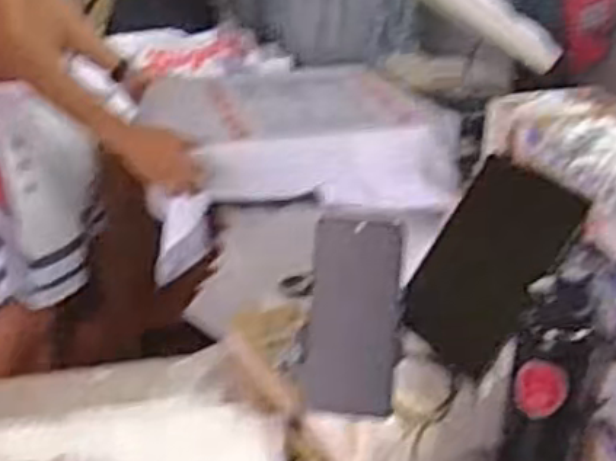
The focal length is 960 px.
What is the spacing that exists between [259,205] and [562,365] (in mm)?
912

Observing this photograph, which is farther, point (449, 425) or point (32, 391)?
point (32, 391)

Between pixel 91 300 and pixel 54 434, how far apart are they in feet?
4.877

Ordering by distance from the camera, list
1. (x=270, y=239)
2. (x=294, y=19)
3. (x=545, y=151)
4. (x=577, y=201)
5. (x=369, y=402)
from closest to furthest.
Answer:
(x=369, y=402) < (x=577, y=201) < (x=545, y=151) < (x=270, y=239) < (x=294, y=19)

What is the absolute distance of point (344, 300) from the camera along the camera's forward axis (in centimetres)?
86.4

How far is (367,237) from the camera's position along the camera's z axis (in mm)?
862

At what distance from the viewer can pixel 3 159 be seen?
1827 mm

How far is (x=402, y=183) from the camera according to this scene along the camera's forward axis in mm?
1800

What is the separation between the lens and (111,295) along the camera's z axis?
2.682m

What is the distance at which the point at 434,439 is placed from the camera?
1.084m

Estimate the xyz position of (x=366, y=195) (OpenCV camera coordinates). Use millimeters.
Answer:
(109, -65, 1793)

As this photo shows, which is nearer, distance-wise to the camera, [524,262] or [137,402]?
[524,262]

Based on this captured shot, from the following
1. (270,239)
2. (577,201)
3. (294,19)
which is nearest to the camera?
(577,201)

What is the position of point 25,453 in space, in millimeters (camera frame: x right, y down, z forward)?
(-338, 267, 1139)

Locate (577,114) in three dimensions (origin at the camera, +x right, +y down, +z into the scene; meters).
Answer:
(0.343, -0.148, 1.227)

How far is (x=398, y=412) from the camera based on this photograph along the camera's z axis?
3.474 feet

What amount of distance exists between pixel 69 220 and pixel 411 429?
3.811 feet

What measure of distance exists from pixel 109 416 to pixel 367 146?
0.793 metres

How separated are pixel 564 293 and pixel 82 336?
75.56 inches

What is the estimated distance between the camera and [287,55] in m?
2.862

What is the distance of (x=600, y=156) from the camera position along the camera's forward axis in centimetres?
112.3

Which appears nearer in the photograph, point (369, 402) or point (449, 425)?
point (369, 402)

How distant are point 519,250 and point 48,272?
1157 millimetres
